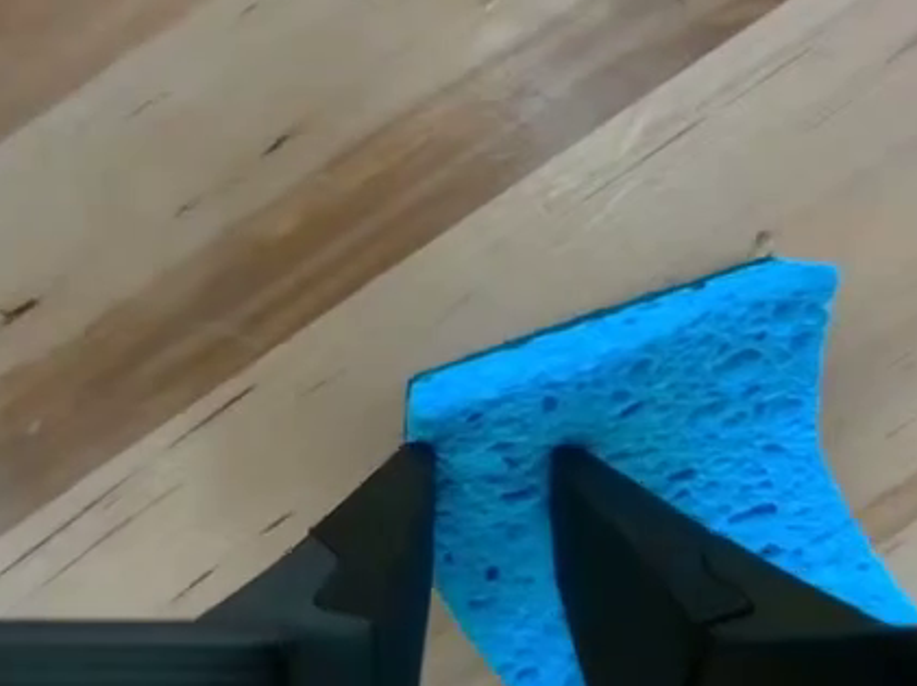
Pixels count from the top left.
Input: Determine the lateral and vertical displacement of the end effector required to align it with the blue sponge at pixel (671, 382) in the gripper frame. Give it in centimetres. A rough figure will do.
Output: 3 centimeters to the right and 1 centimeter up to line up with the blue sponge at pixel (671, 382).
